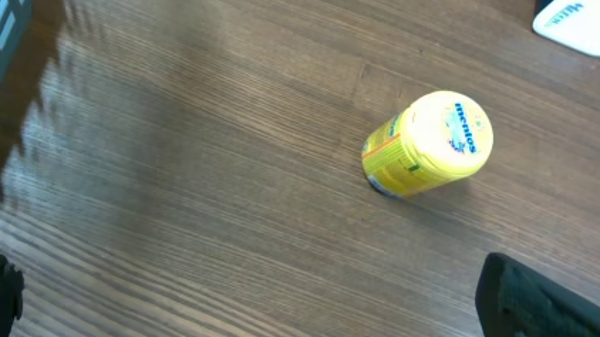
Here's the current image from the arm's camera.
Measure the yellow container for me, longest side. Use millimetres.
94mm
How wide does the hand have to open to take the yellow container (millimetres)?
54mm
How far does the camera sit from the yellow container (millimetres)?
283mm
